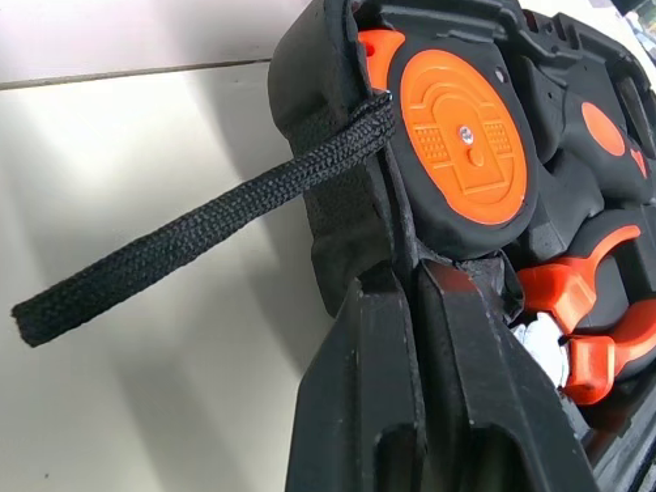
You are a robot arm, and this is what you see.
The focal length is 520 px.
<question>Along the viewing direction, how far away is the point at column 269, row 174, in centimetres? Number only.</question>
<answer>8.5</answer>
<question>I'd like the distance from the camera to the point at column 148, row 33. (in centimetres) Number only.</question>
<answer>13.6</answer>
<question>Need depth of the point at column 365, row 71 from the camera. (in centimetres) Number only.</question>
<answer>10.3</answer>
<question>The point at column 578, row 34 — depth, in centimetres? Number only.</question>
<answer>18.6</answer>
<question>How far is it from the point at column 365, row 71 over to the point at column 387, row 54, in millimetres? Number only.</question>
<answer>23</answer>
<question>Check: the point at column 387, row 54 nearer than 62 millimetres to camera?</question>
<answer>Nope.</answer>
